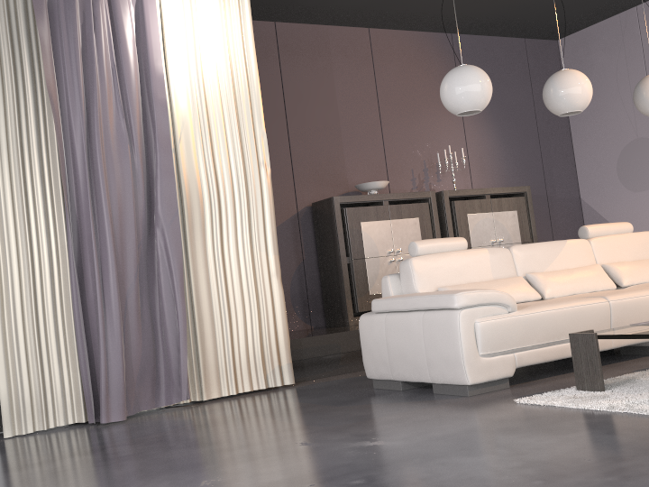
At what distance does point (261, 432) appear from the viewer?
371 centimetres

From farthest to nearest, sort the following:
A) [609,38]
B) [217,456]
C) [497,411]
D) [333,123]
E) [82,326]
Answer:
1. [609,38]
2. [333,123]
3. [82,326]
4. [497,411]
5. [217,456]

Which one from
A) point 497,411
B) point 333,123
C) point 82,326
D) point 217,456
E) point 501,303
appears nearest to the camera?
point 217,456

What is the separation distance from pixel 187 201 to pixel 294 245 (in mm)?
1854

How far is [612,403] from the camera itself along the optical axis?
11.3 feet

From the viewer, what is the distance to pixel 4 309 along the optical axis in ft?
14.8

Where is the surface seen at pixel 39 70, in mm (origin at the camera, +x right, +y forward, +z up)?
(-1728, 4748, 1046)

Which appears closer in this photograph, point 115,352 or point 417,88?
point 115,352

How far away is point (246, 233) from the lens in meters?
5.33

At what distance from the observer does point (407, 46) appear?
25.3 feet

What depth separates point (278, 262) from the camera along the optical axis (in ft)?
17.9

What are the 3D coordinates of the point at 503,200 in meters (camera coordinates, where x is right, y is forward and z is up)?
(1.67, 7.57, 0.40)

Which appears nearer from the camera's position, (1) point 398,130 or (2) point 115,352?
(2) point 115,352

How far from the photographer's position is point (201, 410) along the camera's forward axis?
15.4ft

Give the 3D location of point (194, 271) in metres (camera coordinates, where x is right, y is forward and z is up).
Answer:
(-0.84, 5.10, -0.18)

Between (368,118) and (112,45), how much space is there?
307 centimetres

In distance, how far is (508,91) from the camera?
8.34 m

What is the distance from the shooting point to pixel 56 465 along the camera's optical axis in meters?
3.43

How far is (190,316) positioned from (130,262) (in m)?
0.56

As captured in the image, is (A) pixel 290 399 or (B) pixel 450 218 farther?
(B) pixel 450 218

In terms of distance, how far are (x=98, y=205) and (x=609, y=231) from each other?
358 centimetres

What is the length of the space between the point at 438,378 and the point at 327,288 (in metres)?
2.66

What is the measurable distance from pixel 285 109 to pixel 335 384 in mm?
2749
